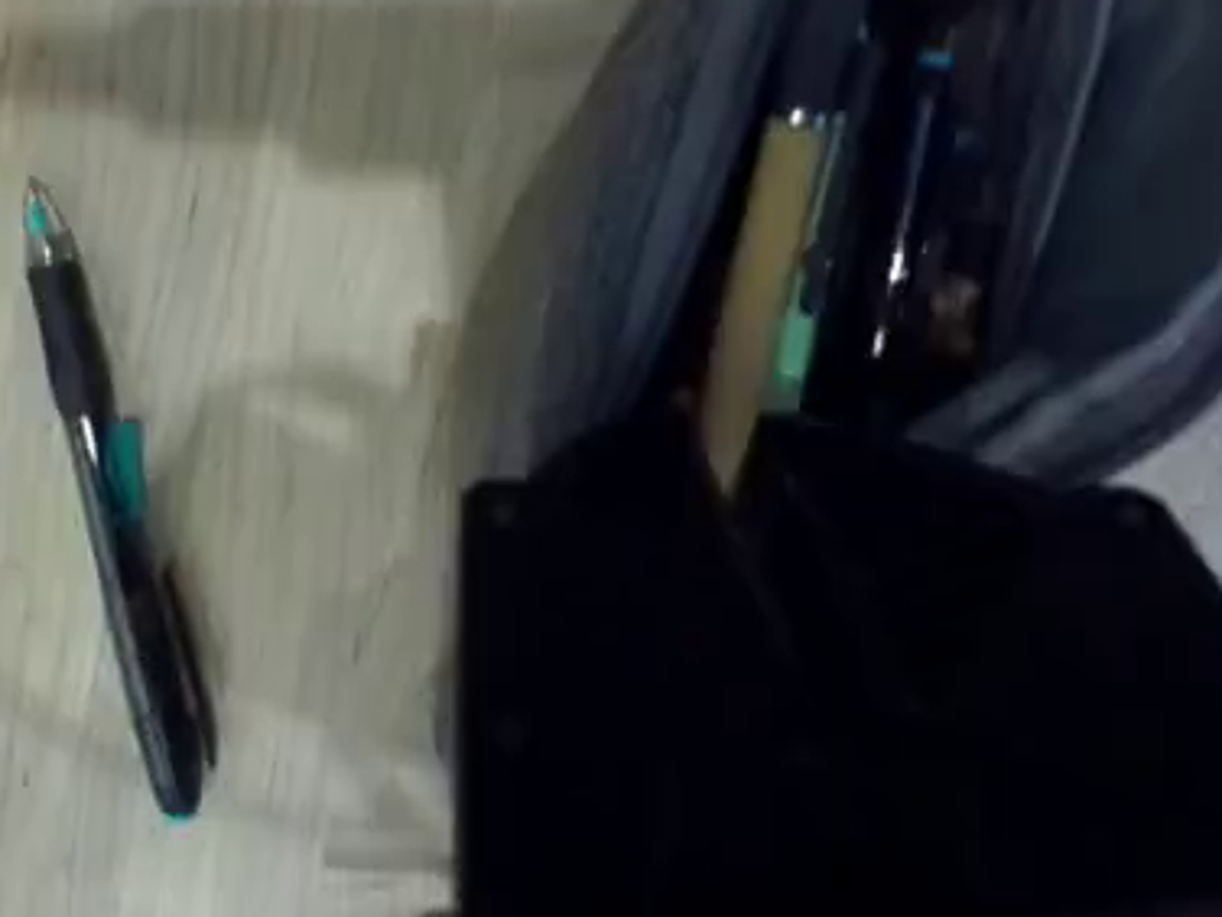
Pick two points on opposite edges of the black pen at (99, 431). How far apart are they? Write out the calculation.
Actual size ≈ 14.5 cm
Edge pixels: (35, 179), (194, 806)
Apparent size = √((194 − 35)² + (806 − 179)²) = 647 px
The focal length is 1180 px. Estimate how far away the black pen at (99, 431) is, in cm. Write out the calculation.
Depth = focal length × actual size / apparent size = 1180 × 14.5 / 647 = 26.4 cm
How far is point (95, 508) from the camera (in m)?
0.263
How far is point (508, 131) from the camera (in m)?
0.263
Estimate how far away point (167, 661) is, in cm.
26.6
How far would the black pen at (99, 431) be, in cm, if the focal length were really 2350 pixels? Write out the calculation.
Depth = focal length × actual size / apparent size = 2350 × 14.5 / 647 = 52.7 cm
